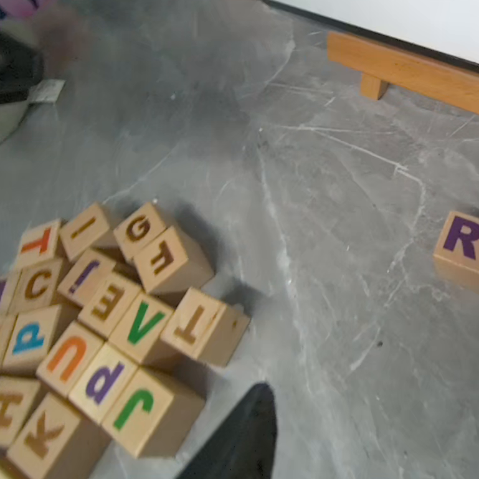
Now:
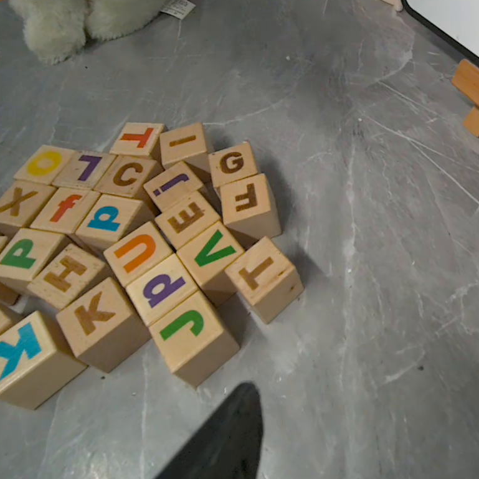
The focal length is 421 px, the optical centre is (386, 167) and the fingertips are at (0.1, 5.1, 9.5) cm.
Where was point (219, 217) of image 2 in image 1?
[140, 287]
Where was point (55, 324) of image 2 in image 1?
[7, 462]
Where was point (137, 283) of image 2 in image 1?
[78, 387]
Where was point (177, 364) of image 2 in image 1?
[138, 447]
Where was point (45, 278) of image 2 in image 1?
out of view
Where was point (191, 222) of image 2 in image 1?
[114, 305]
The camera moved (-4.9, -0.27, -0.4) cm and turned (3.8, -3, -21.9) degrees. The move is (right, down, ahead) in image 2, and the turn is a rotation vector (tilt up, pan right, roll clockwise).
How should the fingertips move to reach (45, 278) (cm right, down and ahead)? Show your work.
Same point in image 1: out of view, so can't triangulate
Depth by eye ≈ 24.0 cm
Right of the camera ≈ -19.6 cm
Down from the camera ≈ 5.9 cm
From the fingertips = (right, down, depth) - fingertips = (-19.6, 5.9, 24.0) - (0.1, 5.1, 9.5) = (-19.7, 0.8, 14.5) cm
Is that point where the fingertips would close? no
